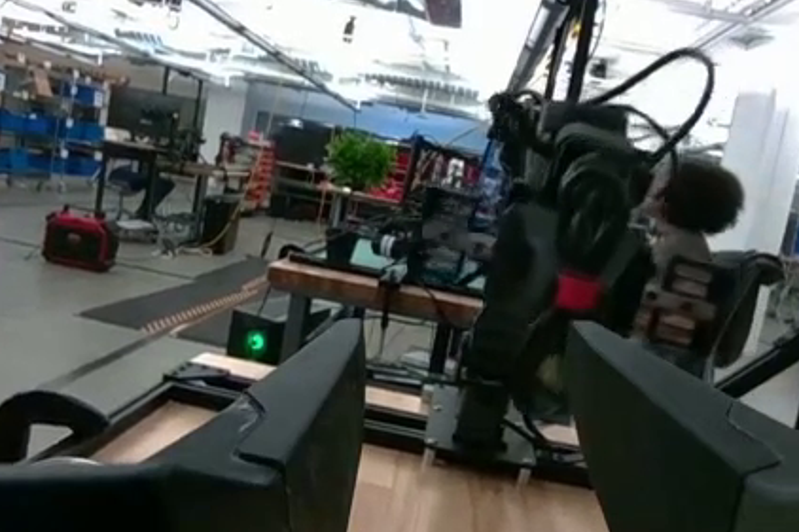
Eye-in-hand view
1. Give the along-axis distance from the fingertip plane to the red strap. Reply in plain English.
0.223 m or so.
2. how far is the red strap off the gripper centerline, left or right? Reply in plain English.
0.074 m to the right, more or less.
